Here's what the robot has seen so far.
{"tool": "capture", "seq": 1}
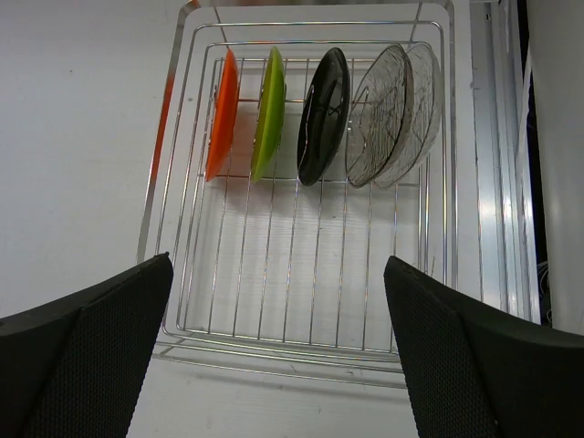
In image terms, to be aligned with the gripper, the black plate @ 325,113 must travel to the left.
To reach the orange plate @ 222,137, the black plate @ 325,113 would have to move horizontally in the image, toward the left.
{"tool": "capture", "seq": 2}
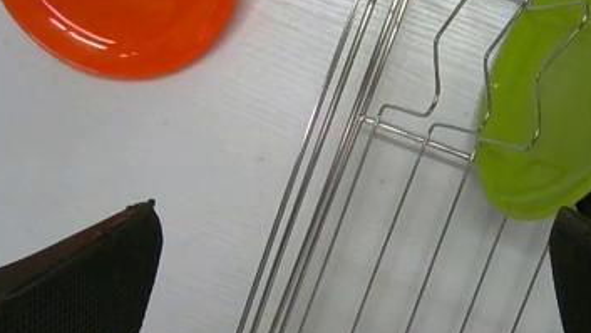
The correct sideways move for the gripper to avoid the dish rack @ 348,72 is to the right.
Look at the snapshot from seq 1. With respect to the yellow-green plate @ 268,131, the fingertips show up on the right side of the frame.
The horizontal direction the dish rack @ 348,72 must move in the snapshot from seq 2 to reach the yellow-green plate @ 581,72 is right.
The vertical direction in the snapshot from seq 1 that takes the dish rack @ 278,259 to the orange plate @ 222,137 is up.
